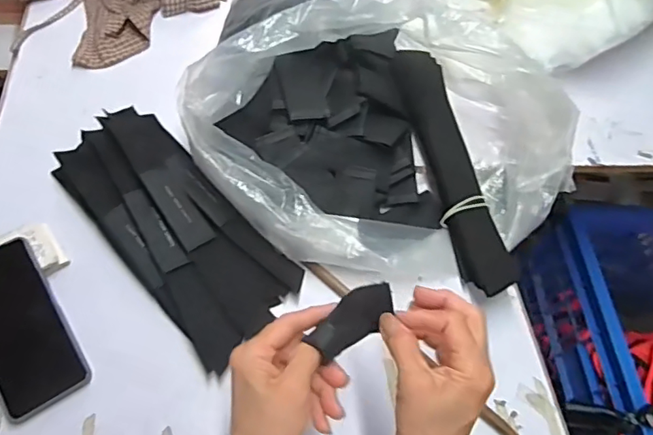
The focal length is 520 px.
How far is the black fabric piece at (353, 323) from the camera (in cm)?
39.7
